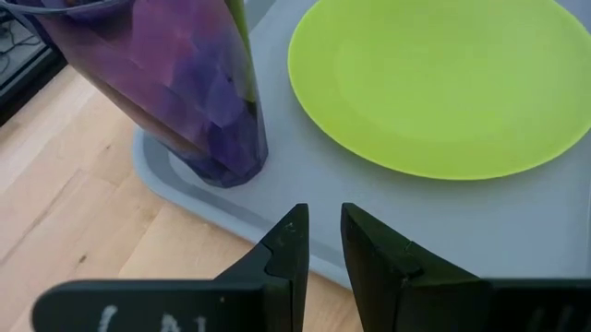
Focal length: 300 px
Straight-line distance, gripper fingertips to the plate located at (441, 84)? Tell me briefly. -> Around 20.5 cm to the plate located at (441, 84).
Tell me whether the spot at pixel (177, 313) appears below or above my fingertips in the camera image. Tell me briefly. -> In the camera image, the spot at pixel (177, 313) is below the fingertips.
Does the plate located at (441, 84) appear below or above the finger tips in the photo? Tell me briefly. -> In the photo, the plate located at (441, 84) is above the finger tips.
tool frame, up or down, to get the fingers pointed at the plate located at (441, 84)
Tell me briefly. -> It's up.
